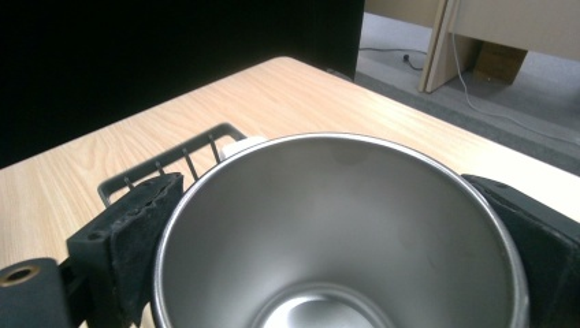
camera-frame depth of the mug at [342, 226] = 4.0 in
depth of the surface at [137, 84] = 34.4 in
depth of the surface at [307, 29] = 50.5 in
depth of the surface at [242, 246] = 3.7 in
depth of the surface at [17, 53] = 26.4 in
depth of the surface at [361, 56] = 79.9 in
